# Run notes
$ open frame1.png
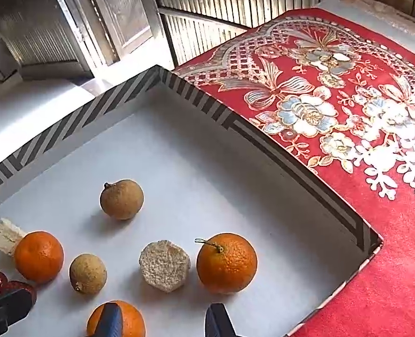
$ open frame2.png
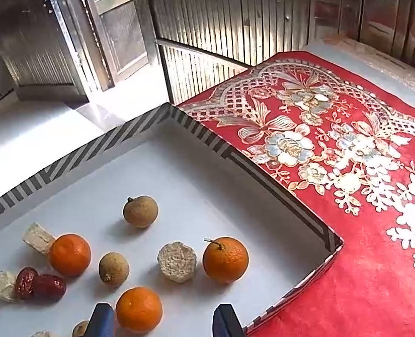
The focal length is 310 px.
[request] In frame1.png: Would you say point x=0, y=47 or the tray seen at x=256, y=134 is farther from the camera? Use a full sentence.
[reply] Comparing point x=0, y=47 with the tray seen at x=256, y=134, the object at greater depth is point x=0, y=47.
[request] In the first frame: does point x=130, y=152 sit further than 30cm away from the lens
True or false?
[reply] False
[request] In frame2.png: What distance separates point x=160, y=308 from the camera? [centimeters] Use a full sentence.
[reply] The picture puts point x=160, y=308 at a depth of 18.8cm.
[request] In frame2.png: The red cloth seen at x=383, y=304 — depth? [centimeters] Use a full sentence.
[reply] Looking through the camera, the red cloth seen at x=383, y=304 is about 19.6cm away.
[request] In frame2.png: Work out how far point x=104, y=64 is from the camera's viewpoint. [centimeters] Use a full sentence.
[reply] The z-distance from the camera to point x=104, y=64 is 194.0cm.
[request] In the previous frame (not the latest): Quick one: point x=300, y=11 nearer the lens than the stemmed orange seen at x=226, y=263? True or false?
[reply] False
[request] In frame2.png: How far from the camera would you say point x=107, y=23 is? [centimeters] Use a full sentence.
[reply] Relative to the camera, point x=107, y=23 sits at a depth of 180.9cm.
